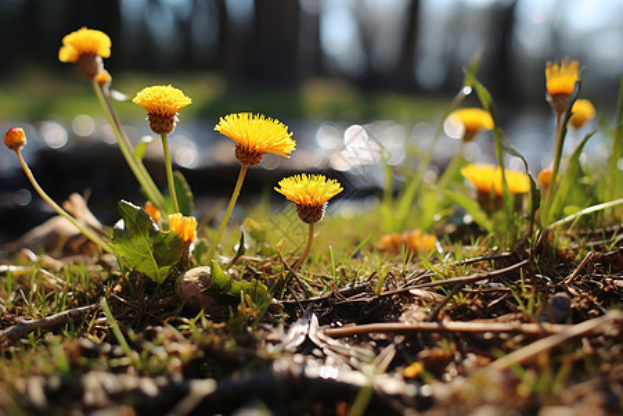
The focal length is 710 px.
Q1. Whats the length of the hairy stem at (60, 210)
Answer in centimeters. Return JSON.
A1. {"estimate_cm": 5.0}

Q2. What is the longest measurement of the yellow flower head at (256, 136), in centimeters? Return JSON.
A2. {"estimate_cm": 2.6}

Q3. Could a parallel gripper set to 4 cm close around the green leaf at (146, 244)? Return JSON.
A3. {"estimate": true}

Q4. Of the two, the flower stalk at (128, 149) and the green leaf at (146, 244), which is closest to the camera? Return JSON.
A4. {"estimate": "green leaf"}

